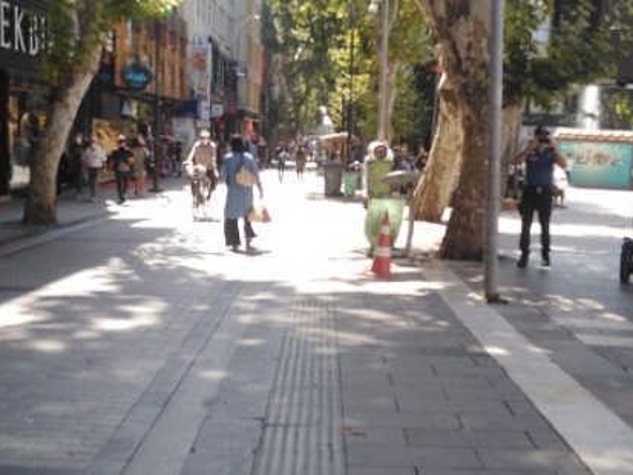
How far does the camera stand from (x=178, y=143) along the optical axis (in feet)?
147

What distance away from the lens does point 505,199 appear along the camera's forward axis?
2705 centimetres

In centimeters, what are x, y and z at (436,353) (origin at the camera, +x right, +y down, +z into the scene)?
(90, 87, 800)

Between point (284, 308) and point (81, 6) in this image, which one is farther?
point (81, 6)

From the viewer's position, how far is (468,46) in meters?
13.7

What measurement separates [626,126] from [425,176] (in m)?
52.3

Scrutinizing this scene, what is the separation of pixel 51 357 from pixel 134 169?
21.0 m

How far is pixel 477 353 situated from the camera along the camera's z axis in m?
8.06

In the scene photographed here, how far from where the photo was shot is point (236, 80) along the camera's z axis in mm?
69740

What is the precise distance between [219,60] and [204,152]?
41672 millimetres

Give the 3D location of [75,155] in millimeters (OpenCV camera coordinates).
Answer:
(-6246, -2129, 27591)

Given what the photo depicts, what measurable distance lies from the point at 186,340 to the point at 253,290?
2890mm

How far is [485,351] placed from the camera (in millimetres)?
8129

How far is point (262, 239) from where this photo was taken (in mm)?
17103

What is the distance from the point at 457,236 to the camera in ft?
47.3

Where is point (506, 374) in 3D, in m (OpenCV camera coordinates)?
(1.31, 0.95, 7.32)

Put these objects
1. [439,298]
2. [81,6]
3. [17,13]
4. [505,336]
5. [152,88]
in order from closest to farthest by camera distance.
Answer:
[505,336] → [439,298] → [81,6] → [17,13] → [152,88]

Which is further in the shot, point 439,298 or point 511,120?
point 511,120

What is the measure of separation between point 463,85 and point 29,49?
15.4m

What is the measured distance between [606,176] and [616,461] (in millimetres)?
41420

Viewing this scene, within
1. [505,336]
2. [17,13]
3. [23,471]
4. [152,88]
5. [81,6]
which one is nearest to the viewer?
[23,471]

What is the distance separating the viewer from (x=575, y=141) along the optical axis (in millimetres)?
45241

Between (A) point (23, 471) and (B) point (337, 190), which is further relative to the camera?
(B) point (337, 190)
